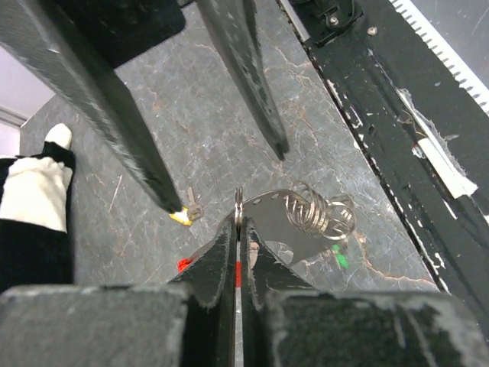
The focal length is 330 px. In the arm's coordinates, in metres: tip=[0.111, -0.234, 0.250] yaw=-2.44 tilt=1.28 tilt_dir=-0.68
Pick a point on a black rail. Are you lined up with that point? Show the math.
Black rail: pixel (387, 92)
Where the gripper would land if it went straight down: (239, 225)
Offset right in the picture ≈ 0.050 m
Offset up in the picture ≈ 0.194 m
Picture right, in the arm's axes = (cos(yaw), sin(yaw)) = (cos(-2.44), sin(-2.44)) = (-0.764, -0.645)
Picture up, in the arm's axes = (-sin(yaw), cos(yaw)) = (0.645, -0.764)
Move = offset right * picture right + offset up * picture up = 0.050 * (-0.764, -0.645) + 0.194 * (0.645, -0.764) = (0.087, -0.180) m
New position = tip + move = (0.111, -0.234) + (0.087, -0.180) = (0.198, -0.414) m
Length of the move = sqrt(0.087^2 + (-0.180)^2) = 0.200 m
Lined up (within 0.02 m)? 0.200 >= 0.02, so no
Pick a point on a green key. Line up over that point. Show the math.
Green key: pixel (340, 258)
Where the gripper would land if it went straight down: (239, 225)
Offset right in the picture ≈ -0.024 m (measured in the arm's xy plane; from this camera angle, the point appears right of the landing spot)
Offset up in the picture ≈ 0.011 m (measured in the arm's xy plane; from this camera angle, the point appears below the landing spot)
Picture right, in the arm's axes = (cos(yaw), sin(yaw)) = (cos(-2.44), sin(-2.44)) = (-0.764, -0.645)
Picture up, in the arm's axes = (-sin(yaw), cos(yaw)) = (0.645, -0.764)
Move = offset right * picture right + offset up * picture up = -0.024 * (-0.764, -0.645) + 0.011 * (0.645, -0.764) = (0.025, 0.007) m
New position = tip + move = (0.111, -0.234) + (0.025, 0.007) = (0.136, -0.227) m
Length of the move = sqrt(0.025^2 + 0.007^2) = 0.026 m
Lined up before moving (within 0.02 m)? 0.026 >= 0.02, so no
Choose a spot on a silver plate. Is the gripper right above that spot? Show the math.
Silver plate: pixel (272, 220)
Where the gripper would land if it went straight down: (239, 225)
Offset right in the picture ≈ -0.103 m (measured in the arm's xy plane; from this camera angle, the point appears right of the landing spot)
Offset up in the picture ≈ 0.062 m
Picture right, in the arm's axes = (cos(yaw), sin(yaw)) = (cos(-2.44), sin(-2.44)) = (-0.764, -0.645)
Picture up, in the arm's axes = (-sin(yaw), cos(yaw)) = (0.645, -0.764)
Move = offset right * picture right + offset up * picture up = -0.103 * (-0.764, -0.645) + 0.062 * (0.645, -0.764) = (0.119, 0.019) m
New position = tip + move = (0.111, -0.234) + (0.119, 0.019) = (0.230, -0.215) m
Length of the move = sqrt(0.119^2 + 0.019^2) = 0.121 m
Lined up (within 0.02 m)? 0.121 >= 0.02, so no
